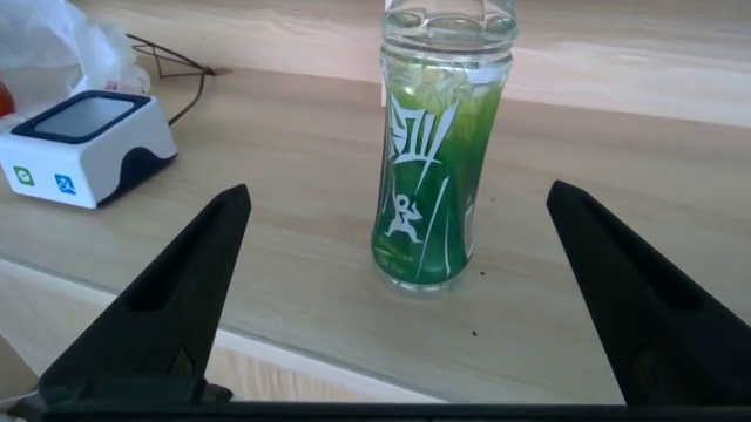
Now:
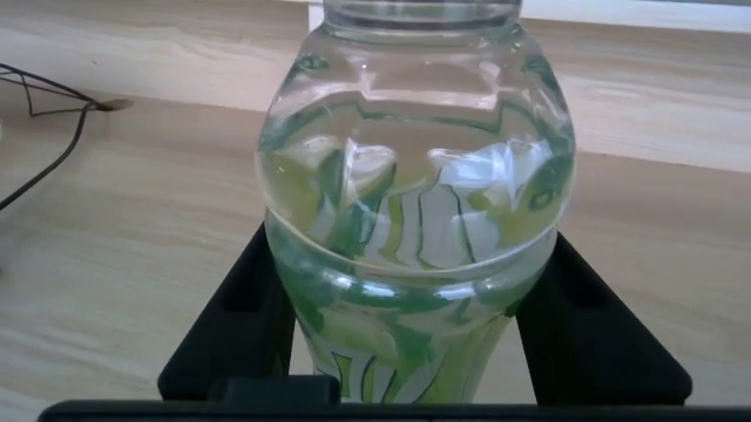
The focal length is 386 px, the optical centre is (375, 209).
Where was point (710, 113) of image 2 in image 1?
[712, 73]
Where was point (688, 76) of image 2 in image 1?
[692, 42]
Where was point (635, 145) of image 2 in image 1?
[648, 103]
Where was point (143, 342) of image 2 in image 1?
[278, 198]
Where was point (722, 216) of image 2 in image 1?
[714, 152]
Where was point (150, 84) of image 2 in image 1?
[247, 56]
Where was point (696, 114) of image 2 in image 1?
[700, 74]
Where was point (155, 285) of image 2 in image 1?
[279, 172]
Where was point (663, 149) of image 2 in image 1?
[673, 106]
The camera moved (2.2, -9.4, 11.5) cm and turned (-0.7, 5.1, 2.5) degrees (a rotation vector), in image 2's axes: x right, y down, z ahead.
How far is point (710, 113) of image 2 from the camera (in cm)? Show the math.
In image 1: (712, 73)
Lens distortion: small
With the camera's turn undone = (712, 73) rotated by (0.7, -5.1, -2.5) degrees = (651, 64)
Shift in x = 651 − 710 = -59 px
Pixels from centre = 651 − 375 = 276 px
Depth = (focal length × move right − pixels from centre × move ahead) / shift = (386 × 2.2 − 276 × 11.5) / (-59) = (849.2 − 3174) / (-59) = -2324.8 / (-59) = 39.4 cm
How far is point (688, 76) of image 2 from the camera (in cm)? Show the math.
In image 1: (692, 42)
Lens distortion: small
With the camera's turn undone = (692, 42) rotated by (0.7, -5.1, -2.5) degrees = (633, 35)
Shift in x = 633 − 688 = -55 px
Pixels from centre = 633 − 375 = 258 px
Depth = (focal length × move right − pixels from centre × move ahead) / shift = (386 × 2.2 − 258 × 11.5) / (-55) = (849.2 − 2967) / (-55) = -2117.8 / (-55) = 38.5 cm
